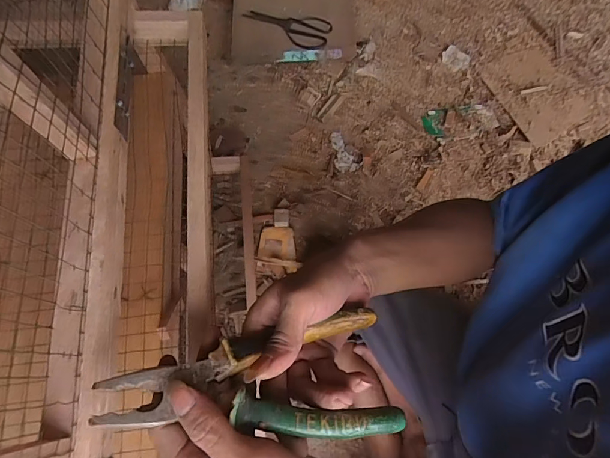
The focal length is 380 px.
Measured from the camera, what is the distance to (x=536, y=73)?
856mm

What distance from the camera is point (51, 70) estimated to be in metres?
0.450

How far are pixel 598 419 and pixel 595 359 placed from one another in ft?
0.113

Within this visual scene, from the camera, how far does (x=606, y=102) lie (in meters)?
0.829

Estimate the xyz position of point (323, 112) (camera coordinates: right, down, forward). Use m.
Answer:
(0.042, -0.256, 0.843)

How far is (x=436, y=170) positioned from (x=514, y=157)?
15.9 centimetres

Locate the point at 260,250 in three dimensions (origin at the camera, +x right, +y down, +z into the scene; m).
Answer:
(-0.088, 0.042, 0.754)

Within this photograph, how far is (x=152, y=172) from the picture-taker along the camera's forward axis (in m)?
0.384

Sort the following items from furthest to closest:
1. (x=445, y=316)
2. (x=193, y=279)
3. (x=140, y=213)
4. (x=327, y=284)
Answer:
(x=445, y=316) → (x=140, y=213) → (x=193, y=279) → (x=327, y=284)

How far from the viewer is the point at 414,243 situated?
1.153 ft

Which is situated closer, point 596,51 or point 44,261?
point 44,261

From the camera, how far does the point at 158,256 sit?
357mm

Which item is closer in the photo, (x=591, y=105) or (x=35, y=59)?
(x=35, y=59)

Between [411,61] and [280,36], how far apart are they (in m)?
0.307

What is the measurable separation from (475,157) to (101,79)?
0.706 metres

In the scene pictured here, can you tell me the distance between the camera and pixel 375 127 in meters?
0.829

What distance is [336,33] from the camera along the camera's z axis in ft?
3.656

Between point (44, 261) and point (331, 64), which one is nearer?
point (44, 261)

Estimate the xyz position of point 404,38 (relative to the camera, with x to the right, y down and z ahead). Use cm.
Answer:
(24.0, -46.0, 92.1)

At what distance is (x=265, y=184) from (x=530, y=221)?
56.3 cm

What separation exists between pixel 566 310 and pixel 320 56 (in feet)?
2.426

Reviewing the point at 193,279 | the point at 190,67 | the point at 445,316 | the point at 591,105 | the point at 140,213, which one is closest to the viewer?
the point at 193,279

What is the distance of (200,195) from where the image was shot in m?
0.357
